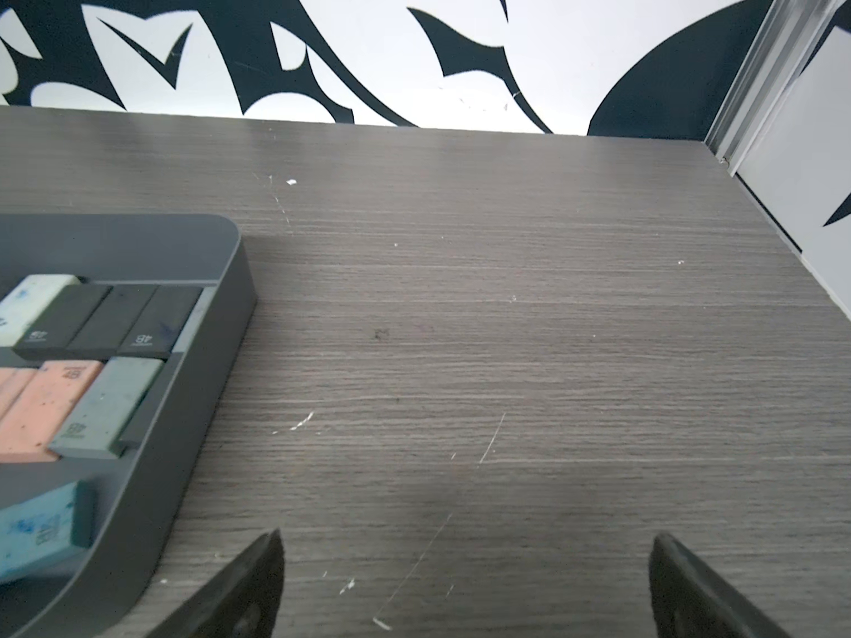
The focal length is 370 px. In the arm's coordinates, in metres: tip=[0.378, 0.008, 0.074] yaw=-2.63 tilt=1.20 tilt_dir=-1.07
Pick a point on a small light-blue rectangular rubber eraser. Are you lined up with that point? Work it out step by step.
Small light-blue rectangular rubber eraser: pixel (37, 532)
Going straight down, the gripper lands at: (472, 600)
Offset right in the picture ≈ -0.168 m
Offset up in the picture ≈ 0.017 m
Picture right, in the arm's axes = (cos(yaw), sin(yaw)) = (cos(-2.63), sin(-2.63)) = (-0.872, -0.490)
Picture up, in the arm's axes = (-sin(yaw), cos(yaw)) = (0.490, -0.872)
Move = offset right * picture right + offset up * picture up = -0.168 * (-0.872, -0.490) + 0.017 * (0.490, -0.872) = (0.155, 0.067) m
Target = tip + move = (0.378, 0.008) + (0.155, 0.067) = (0.533, 0.075) m
Length of the move = sqrt(0.155^2 + 0.067^2) = 0.169 m
Lined up (within 0.02 m)? 0.169 >= 0.02, so no
